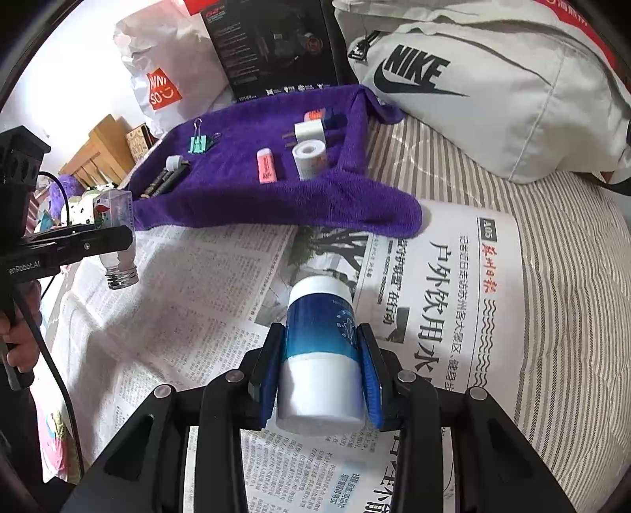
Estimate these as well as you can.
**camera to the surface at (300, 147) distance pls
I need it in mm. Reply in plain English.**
Seen from the camera, the surface at (300, 147) lies at a depth of 190 mm.

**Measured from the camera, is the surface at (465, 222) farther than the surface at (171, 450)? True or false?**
true

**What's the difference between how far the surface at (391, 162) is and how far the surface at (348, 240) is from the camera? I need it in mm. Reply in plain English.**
The distance from the camera to the surface at (391, 162) minus the distance to the surface at (348, 240) comes out to 39 mm.

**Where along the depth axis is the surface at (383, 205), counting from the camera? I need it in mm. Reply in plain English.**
The surface at (383, 205) sits 150 mm from the camera.

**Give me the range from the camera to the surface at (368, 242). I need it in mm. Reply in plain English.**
From the viewpoint of this photo, the surface at (368, 242) is 167 mm away.

